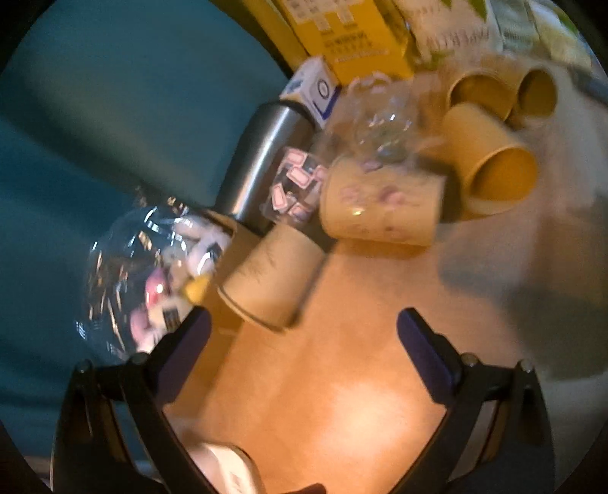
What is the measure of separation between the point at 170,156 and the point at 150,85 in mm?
90

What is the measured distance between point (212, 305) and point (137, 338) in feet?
0.323

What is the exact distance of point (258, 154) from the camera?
0.823 feet

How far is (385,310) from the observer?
0.591ft

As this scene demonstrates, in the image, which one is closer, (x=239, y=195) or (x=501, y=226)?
(x=501, y=226)

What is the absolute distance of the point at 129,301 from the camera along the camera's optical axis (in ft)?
0.672

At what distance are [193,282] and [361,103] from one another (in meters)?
0.262

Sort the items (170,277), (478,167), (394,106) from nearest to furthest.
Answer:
(478,167) < (394,106) < (170,277)

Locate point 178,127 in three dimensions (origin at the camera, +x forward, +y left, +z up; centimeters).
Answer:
(20.9, 14.0, 13.5)

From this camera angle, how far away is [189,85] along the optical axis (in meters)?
0.197

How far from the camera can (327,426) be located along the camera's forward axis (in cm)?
16.0

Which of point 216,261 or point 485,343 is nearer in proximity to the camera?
point 485,343

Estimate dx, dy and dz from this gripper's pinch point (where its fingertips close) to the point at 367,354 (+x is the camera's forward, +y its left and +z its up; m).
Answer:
(0.042, -0.054, -0.054)

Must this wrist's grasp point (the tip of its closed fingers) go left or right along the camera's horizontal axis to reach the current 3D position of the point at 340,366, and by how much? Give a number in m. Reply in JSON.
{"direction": "right", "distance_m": 0.033}

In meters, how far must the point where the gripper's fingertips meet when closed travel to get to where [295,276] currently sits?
0.070

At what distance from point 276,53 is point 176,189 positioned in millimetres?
262

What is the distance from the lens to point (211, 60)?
0.202 m

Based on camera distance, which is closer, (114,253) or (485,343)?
(485,343)

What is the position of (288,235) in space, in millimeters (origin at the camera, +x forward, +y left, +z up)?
(202, 12, 10)

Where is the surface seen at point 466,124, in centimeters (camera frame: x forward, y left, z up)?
(13.1, -13.0, 9.8)

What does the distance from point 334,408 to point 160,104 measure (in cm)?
34.5

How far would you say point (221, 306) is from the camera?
0.233 metres

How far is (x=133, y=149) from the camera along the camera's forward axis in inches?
7.32

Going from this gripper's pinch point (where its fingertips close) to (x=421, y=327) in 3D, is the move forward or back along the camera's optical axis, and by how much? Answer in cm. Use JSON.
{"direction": "back", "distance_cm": 4.3}

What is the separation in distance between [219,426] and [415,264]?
29.2 cm

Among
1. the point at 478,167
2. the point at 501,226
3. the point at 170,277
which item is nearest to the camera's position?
the point at 478,167

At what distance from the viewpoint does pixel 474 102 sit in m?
0.158
